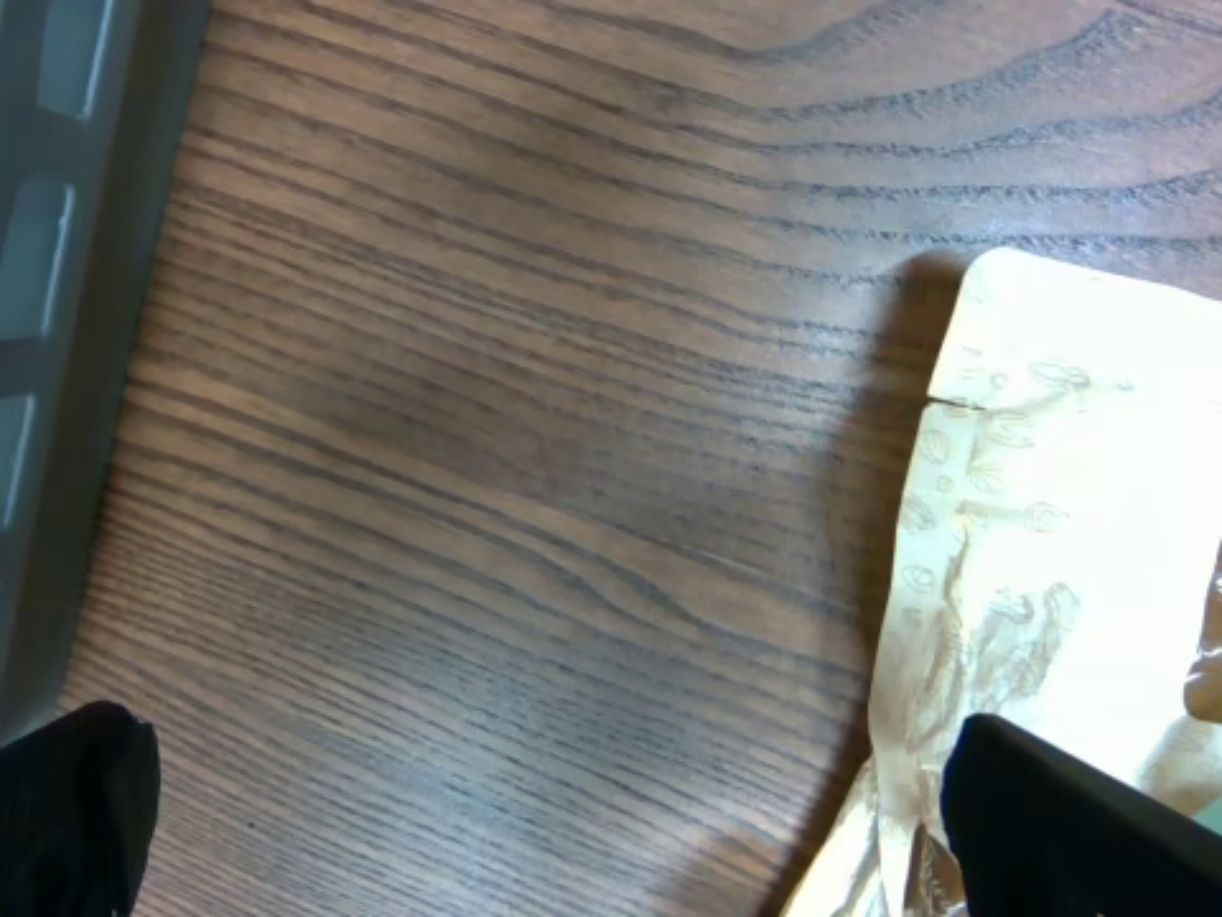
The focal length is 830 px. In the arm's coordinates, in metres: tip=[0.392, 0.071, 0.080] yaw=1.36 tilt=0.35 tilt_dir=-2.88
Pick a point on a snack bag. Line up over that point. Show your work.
Snack bag: at (1121, 602)
Spot straight below the gripper: (599, 562)
Offset right in the image: about 0.082 m
Offset up in the image: about 0.010 m (measured parallel to the ground, though from here the point appears below the landing spot)
Image right, in the arm's axes = (cos(yaw), sin(yaw)) = (cos(1.36), sin(1.36)) = (0.209, 0.978)
Image up, in the arm's axes = (-sin(yaw), cos(yaw)) = (-0.978, 0.209)
Move = offset right * image right + offset up * image up = 0.082 * (0.209, 0.978) + 0.010 * (-0.978, 0.209) = (0.007, 0.082) m
Target = tip + move = (0.392, 0.071) + (0.007, 0.082) = (0.399, 0.153) m
Length of the move = sqrt(0.007^2 + 0.082^2) = 0.082 m
Lined up before the move (within 0.02 m)? 0.082 >= 0.02, so no
